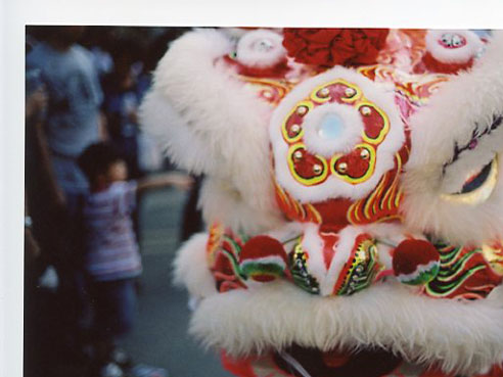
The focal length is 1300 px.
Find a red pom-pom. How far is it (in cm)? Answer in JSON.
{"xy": [334, 45], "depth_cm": 226.0}
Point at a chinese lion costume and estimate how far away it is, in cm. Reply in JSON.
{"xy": [374, 209], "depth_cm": 222.9}
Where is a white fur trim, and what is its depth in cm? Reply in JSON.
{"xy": [359, 324], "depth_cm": 221.8}
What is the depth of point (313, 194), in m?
2.20
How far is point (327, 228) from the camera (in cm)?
222.3
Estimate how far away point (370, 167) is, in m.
2.20
